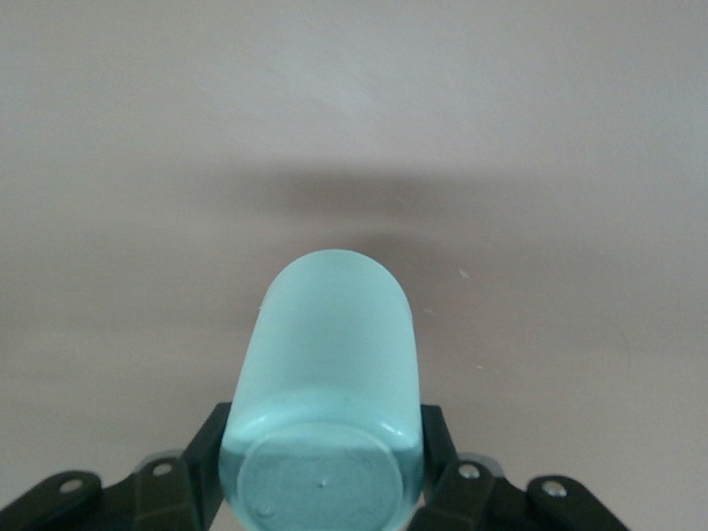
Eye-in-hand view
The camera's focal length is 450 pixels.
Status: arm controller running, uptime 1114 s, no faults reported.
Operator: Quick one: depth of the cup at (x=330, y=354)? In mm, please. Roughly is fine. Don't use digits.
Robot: one hundred thirty-five millimetres
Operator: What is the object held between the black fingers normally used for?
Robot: Holding drinks
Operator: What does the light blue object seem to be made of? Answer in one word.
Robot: Plastic
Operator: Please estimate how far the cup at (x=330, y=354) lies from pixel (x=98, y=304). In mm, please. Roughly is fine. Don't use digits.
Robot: two hundred eighty-six millimetres
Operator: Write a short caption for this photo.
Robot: A robot gripper holds a pale object against a plain grey surface.
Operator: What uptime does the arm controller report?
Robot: The arm controller reports an uptime of 1114 s.
